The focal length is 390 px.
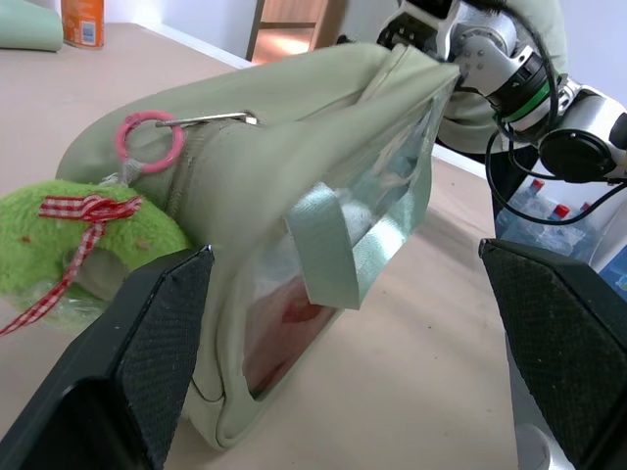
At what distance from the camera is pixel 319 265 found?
14.9 cm

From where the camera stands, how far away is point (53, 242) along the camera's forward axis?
0.11 m

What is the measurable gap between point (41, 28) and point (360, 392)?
594mm

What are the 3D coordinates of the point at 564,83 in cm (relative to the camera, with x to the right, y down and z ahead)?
(23.1, -14.2, 35.4)

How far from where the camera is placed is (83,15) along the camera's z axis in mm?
551

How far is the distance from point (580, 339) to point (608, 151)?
367 millimetres

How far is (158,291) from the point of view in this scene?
0.07 m

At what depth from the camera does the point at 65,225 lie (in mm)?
109

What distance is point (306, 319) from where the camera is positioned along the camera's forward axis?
206 millimetres

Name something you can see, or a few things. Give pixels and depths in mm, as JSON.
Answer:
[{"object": "green plush keychain", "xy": [73, 241], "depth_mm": 111}]

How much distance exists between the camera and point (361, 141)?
0.16m

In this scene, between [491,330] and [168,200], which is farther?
[491,330]

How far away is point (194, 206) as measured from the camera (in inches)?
5.03

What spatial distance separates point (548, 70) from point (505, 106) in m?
0.04

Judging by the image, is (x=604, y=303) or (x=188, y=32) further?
(x=188, y=32)

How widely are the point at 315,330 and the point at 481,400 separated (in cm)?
13.6

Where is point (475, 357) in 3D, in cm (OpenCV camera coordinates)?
(12.6, 9.6, 30.3)

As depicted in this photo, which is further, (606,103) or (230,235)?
(606,103)
